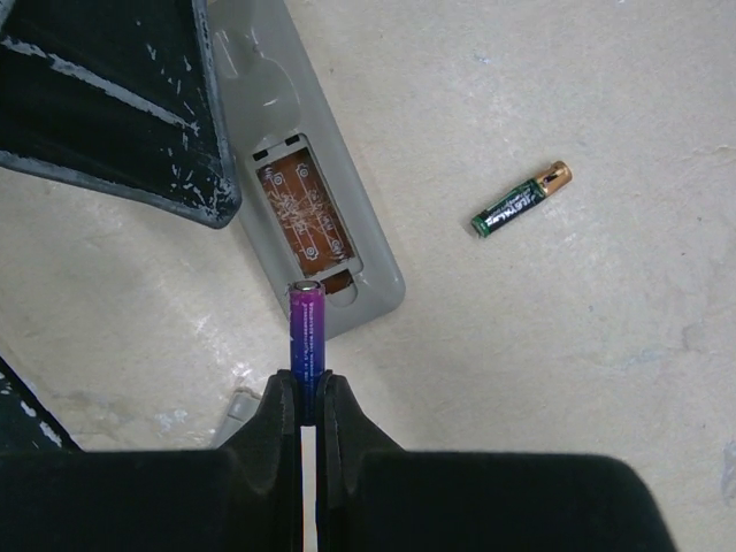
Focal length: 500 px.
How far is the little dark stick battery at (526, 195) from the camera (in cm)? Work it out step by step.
Real span: about 4.4 cm
Endpoints: (476, 229), (568, 168)
Span in pixels = sqrt((568 - 476)^2 + (229 - 168)^2) = 110 px
Distance from the camera = focal length * real span / span in pixels = 500 * 4.4 / 110 = 20.0 cm
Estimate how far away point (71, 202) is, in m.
0.20
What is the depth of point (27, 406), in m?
0.22
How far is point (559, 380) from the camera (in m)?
0.23
